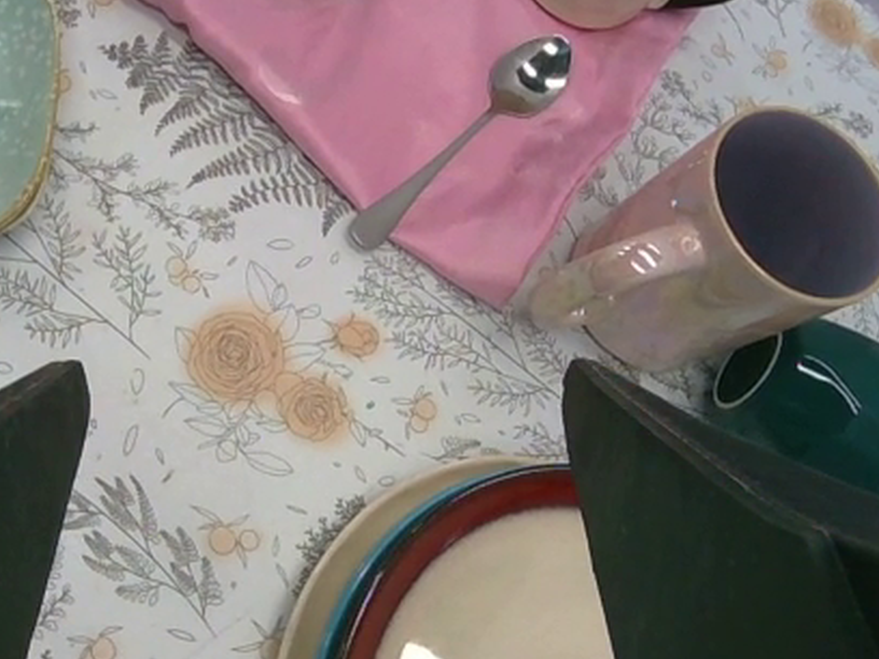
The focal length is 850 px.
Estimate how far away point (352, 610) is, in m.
0.302
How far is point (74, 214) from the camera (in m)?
0.376
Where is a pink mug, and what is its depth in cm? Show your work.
Position in the image: (768, 231)
Endpoints: (609, 350), (865, 157)
Apparent size = √((865 - 609)² + (350 - 157)²) = 321 px
True size ≈ 13.3 cm
Distance from the camera = focal length · true size / apparent size = 850 · 13.3 / 321 = 35.2 cm
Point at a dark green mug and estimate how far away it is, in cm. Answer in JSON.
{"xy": [819, 393], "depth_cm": 35.9}
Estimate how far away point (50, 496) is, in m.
0.130
